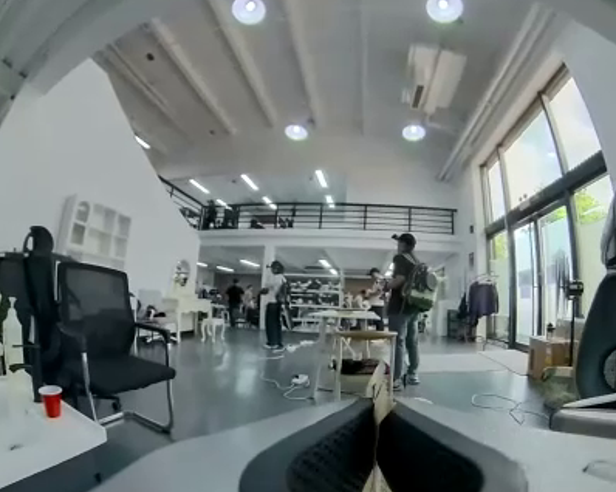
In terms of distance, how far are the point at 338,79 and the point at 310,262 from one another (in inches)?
188.75

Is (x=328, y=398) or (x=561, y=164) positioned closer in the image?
(x=328, y=398)

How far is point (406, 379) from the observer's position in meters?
2.08

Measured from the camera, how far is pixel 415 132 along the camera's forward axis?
4.71 meters

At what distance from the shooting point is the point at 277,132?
7069 mm

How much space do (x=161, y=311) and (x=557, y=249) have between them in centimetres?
633.2

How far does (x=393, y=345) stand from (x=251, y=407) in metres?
1.25

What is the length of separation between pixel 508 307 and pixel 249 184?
304.60 inches

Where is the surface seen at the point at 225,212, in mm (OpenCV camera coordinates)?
(-2439, -989, 7108)

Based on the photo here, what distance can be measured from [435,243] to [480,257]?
1.27 meters

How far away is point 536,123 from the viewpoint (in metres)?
2.61

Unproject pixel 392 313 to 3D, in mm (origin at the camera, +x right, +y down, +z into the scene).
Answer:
(799, 653, 2096)

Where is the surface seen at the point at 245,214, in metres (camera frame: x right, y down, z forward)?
(-1.855, -0.942, 7.172)

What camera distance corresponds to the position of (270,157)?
7108 millimetres

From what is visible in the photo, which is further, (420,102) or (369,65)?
(369,65)

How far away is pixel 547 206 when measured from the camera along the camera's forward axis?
2.38 metres

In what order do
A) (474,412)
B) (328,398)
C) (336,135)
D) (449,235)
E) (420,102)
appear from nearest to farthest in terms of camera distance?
1. (474,412)
2. (328,398)
3. (420,102)
4. (449,235)
5. (336,135)

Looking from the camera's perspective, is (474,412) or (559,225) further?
(559,225)

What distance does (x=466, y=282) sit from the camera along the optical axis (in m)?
4.56

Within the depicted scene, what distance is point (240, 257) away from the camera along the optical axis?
6.89 meters

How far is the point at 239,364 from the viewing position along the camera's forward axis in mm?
2840

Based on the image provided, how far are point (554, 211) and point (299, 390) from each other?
4.23 m

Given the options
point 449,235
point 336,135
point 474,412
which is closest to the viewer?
point 474,412
